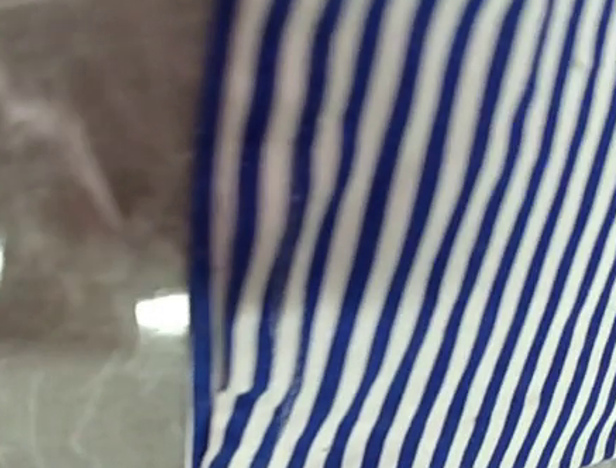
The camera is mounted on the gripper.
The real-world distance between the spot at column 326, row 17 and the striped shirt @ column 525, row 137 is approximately 51 millimeters.
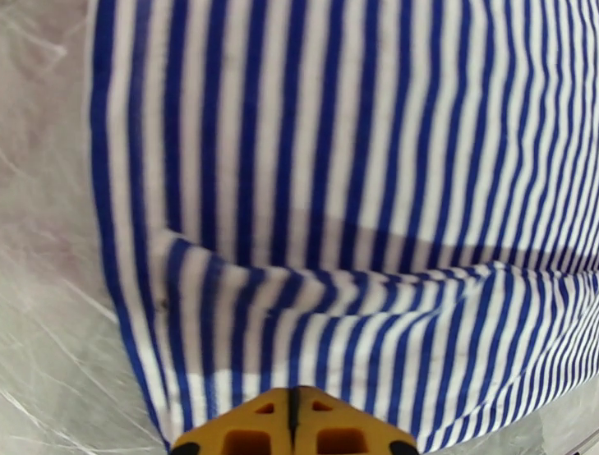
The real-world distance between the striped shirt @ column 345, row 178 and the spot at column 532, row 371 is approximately 149 millimeters.
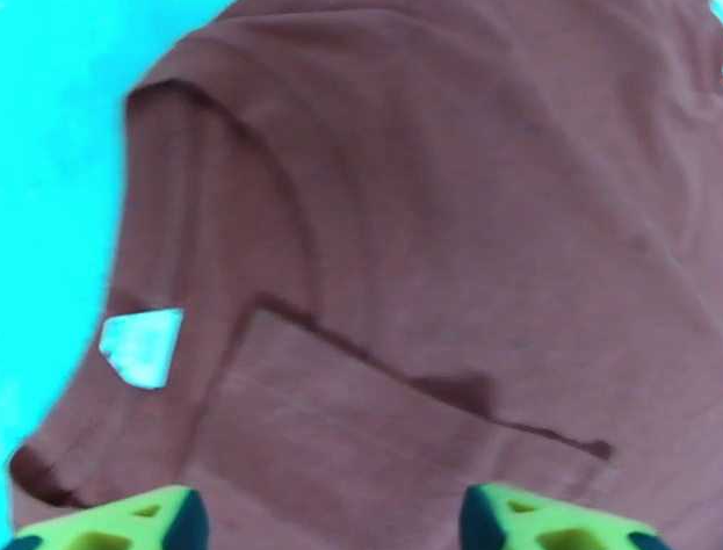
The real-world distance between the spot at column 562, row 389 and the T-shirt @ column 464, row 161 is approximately 103 millimeters.
